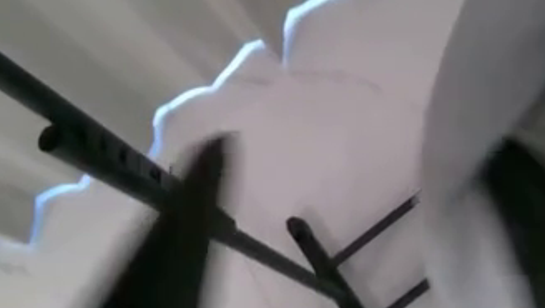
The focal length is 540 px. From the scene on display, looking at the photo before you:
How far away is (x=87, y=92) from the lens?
119.6cm

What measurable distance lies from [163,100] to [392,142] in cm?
59.0

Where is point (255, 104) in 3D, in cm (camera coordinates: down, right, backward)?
(-11.8, -3.7, -129.5)

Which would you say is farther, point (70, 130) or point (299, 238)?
point (299, 238)

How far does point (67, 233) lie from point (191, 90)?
466mm

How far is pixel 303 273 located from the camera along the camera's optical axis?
80.1 cm

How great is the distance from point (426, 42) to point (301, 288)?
1.946 ft

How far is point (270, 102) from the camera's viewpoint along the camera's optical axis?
4.195ft

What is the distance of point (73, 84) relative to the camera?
1164 millimetres

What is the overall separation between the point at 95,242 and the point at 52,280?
13.9 cm

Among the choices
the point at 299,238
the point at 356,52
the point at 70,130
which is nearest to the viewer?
the point at 70,130

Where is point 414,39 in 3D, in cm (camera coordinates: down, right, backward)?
(-25.5, 31.9, -118.8)

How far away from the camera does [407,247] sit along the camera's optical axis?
100.3 centimetres

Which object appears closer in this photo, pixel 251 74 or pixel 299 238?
pixel 299 238

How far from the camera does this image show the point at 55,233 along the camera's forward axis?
1379mm

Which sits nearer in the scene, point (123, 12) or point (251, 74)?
point (123, 12)

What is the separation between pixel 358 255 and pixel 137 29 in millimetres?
659

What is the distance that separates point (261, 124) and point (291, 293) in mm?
402

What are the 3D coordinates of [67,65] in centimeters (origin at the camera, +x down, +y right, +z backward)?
(-17.9, -41.5, -113.7)

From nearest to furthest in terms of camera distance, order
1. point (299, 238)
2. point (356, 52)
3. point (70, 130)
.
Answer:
1. point (70, 130)
2. point (299, 238)
3. point (356, 52)

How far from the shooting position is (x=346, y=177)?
1.116 meters

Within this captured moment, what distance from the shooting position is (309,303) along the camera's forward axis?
40.93 inches

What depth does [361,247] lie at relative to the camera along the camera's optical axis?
1.041 m
